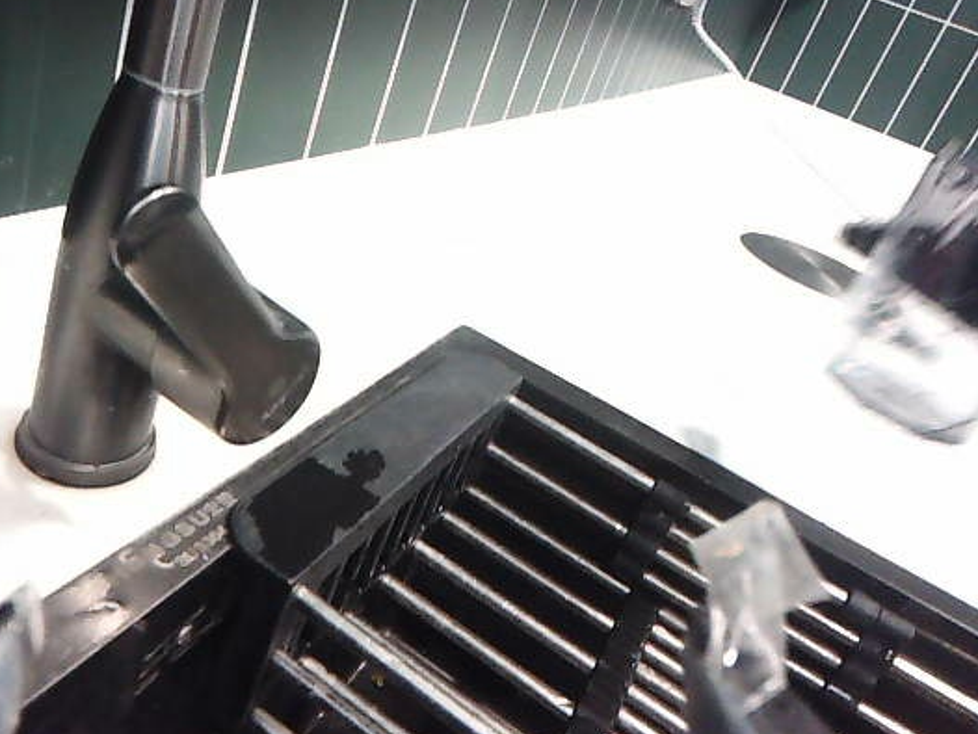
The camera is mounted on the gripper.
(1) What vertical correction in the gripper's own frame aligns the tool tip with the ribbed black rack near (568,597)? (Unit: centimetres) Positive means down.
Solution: 25.5
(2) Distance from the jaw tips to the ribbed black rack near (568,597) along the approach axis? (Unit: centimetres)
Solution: 23.3
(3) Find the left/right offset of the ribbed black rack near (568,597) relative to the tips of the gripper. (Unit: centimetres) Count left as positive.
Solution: -7.4
